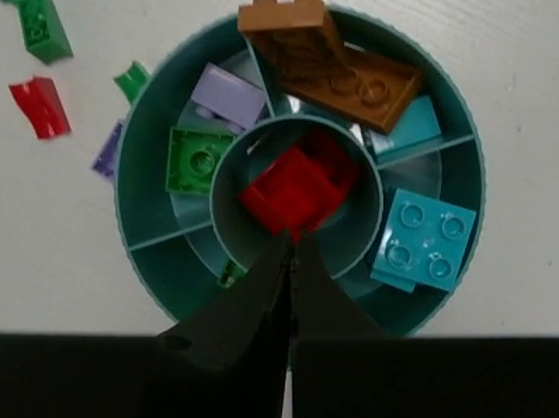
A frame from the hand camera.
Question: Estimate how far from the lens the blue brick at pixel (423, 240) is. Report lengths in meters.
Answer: 0.205 m

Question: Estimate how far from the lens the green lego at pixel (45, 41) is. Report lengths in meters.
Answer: 0.289 m

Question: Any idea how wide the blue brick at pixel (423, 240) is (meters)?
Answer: 0.033 m

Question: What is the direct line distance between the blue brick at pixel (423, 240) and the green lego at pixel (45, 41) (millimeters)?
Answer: 223 mm

